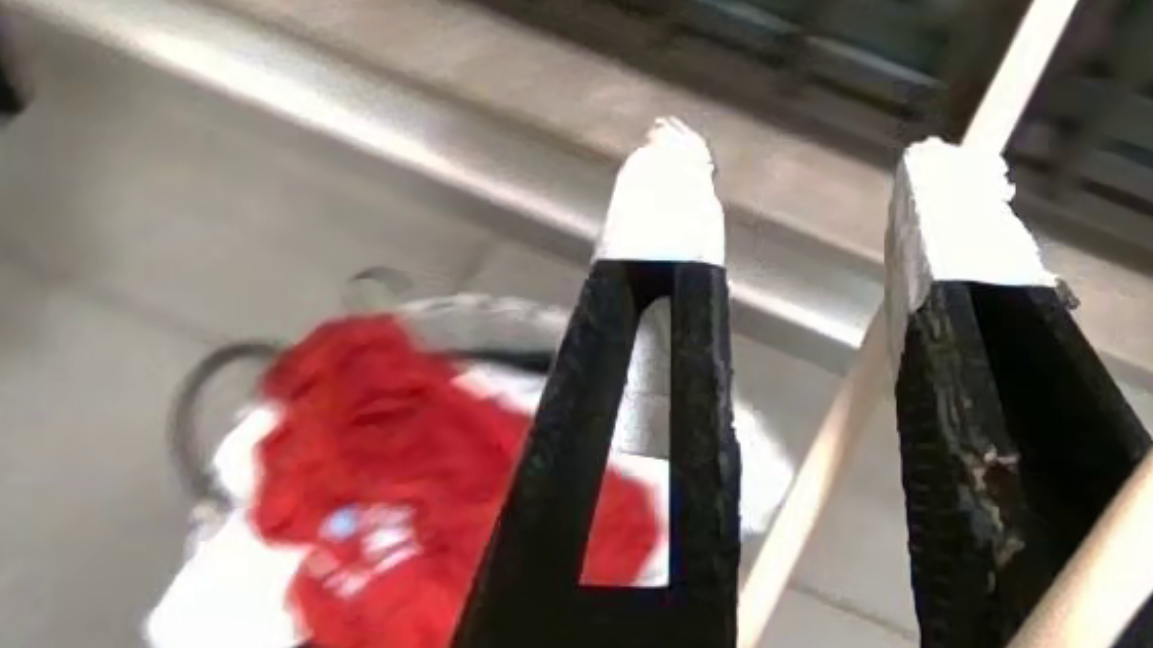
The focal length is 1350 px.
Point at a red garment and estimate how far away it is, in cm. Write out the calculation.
Position in the image: (390, 452)
Opposite edges: (308, 641), (418, 347)
Size in pixels = √((418 - 308)² + (641 - 347)²) = 314 px
Actual size ≈ 22.2 cm
Depth = focal length · actual size / size in pixels = 1350 · 22.2 / 314 = 95.4 cm
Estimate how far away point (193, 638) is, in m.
0.937
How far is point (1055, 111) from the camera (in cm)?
114.2
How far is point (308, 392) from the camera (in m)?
1.000
